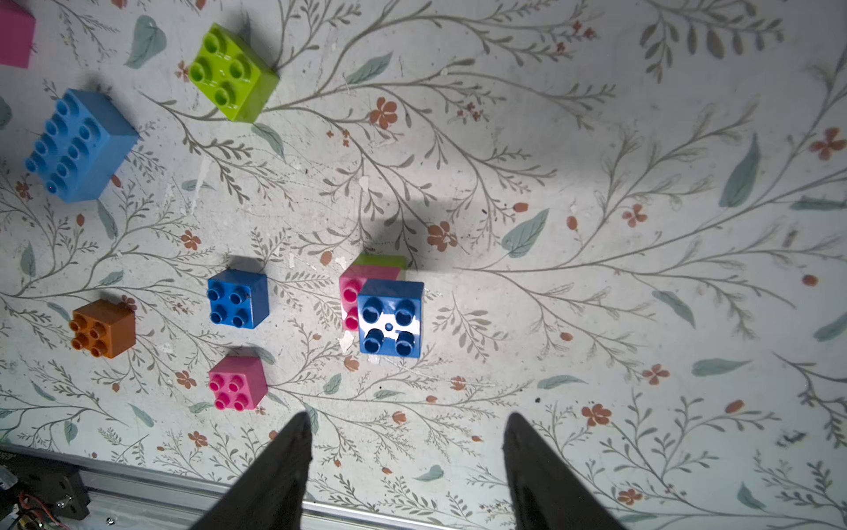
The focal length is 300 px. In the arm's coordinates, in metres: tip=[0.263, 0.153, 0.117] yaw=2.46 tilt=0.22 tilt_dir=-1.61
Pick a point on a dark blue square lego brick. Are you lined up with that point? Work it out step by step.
Dark blue square lego brick: at (389, 308)
Going straight down, the gripper lands at: (435, 290)
Gap right in the picture ≈ -0.019 m
Gap up in the picture ≈ 0.014 m (measured in the arm's xy plane; from this camera angle, the point appears below the landing spot)
Picture right, in the arm's axes = (cos(yaw), sin(yaw)) = (cos(2.46), sin(2.46)) = (-0.777, 0.630)
Picture up, in the arm's axes = (-sin(yaw), cos(yaw)) = (-0.630, -0.777)
Move = gap right · picture right + gap up · picture up = -0.019 · (-0.777, 0.630) + 0.014 · (-0.630, -0.777) = (0.006, -0.023) m
Target = tip + move = (0.263, 0.153) + (0.006, -0.023) = (0.269, 0.130) m
Distance to move = √(0.006² + (-0.023)²) = 0.024 m
Lined up (within 0.02 m)? 0.024 ≥ 0.02, so no
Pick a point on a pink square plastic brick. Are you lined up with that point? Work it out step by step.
Pink square plastic brick: at (236, 376)
Going straight down, the gripper lands at: (435, 290)
Gap right in the picture ≈ -0.146 m
Gap up in the picture ≈ -0.067 m
Picture right, in the arm's axes = (cos(yaw), sin(yaw)) = (cos(2.46), sin(2.46)) = (-0.777, 0.630)
Picture up, in the arm's axes = (-sin(yaw), cos(yaw)) = (-0.630, -0.777)
Move = gap right · picture right + gap up · picture up = -0.146 · (-0.777, 0.630) + (-0.067) · (-0.630, -0.777) = (0.156, -0.040) m
Target = tip + move = (0.263, 0.153) + (0.156, -0.040) = (0.419, 0.113) m
Distance to move = √(0.156² + (-0.040)²) = 0.161 m
Lined up (within 0.02 m)? 0.161 ≥ 0.02, so no
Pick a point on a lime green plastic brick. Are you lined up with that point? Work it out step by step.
Lime green plastic brick: at (230, 74)
Going straight down, the gripper lands at: (435, 290)
Gap right in the picture ≈ -0.109 m
Gap up in the picture ≈ 0.118 m
Picture right, in the arm's axes = (cos(yaw), sin(yaw)) = (cos(2.46), sin(2.46)) = (-0.777, 0.630)
Picture up, in the arm's axes = (-sin(yaw), cos(yaw)) = (-0.630, -0.777)
Move = gap right · picture right + gap up · picture up = -0.109 · (-0.777, 0.630) + 0.118 · (-0.630, -0.777) = (0.010, -0.160) m
Target = tip + move = (0.263, 0.153) + (0.010, -0.160) = (0.273, -0.007) m
Distance to move = √(0.010² + (-0.160)²) = 0.160 m
Lined up (within 0.02 m)? 0.160 ≥ 0.02, so no
